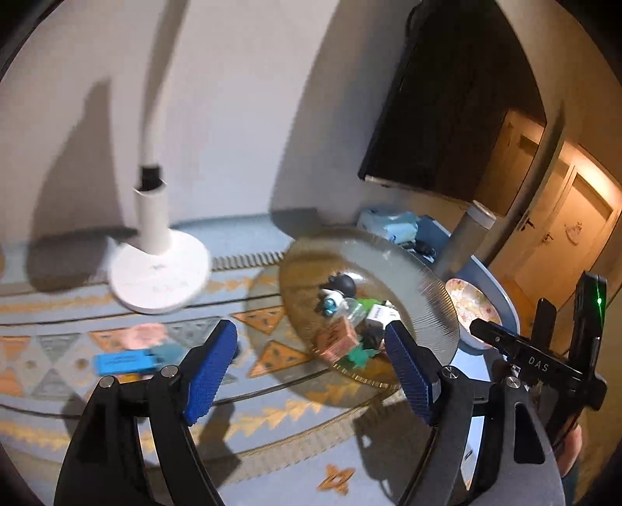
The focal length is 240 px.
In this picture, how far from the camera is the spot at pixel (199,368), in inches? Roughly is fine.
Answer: Looks like 3 inches.
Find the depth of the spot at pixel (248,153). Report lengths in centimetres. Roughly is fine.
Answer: 35 centimetres from the camera.
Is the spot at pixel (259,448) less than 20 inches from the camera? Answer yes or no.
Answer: Yes
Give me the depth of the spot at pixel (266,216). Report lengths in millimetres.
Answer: It's roughly 450 millimetres from the lens.
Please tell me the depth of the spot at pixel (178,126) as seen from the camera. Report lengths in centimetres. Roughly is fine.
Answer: Close to 26 centimetres.
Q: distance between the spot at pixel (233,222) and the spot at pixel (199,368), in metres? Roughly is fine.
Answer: About 0.37 metres.
